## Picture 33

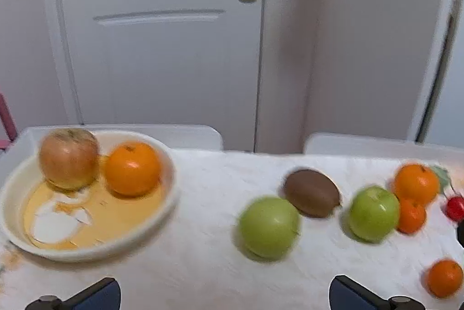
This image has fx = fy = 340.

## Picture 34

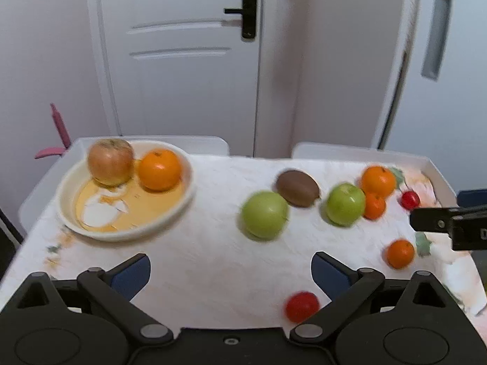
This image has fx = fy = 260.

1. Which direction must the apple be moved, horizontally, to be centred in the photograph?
left
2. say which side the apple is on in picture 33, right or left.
right
